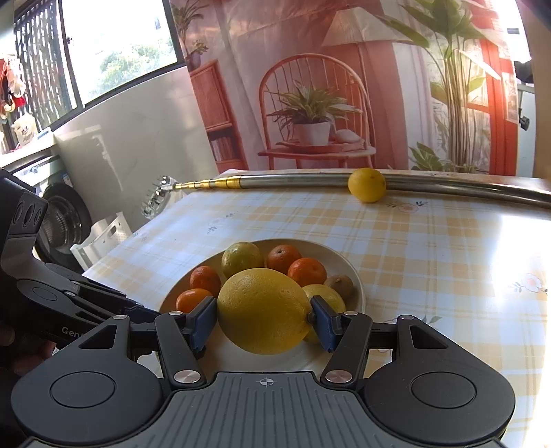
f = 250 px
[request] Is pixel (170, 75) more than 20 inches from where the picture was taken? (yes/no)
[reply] yes
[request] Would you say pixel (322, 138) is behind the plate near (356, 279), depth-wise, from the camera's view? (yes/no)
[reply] yes
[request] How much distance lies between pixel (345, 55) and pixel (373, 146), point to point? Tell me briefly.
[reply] That's roughly 12.4 inches.
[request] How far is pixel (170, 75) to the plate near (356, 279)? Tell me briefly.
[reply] Roughly 55.1 inches in a straight line.
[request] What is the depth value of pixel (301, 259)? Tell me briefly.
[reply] Pixel (301, 259) sits about 9.7 inches away.
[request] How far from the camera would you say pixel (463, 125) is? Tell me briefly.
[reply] It's about 20.7 inches away.
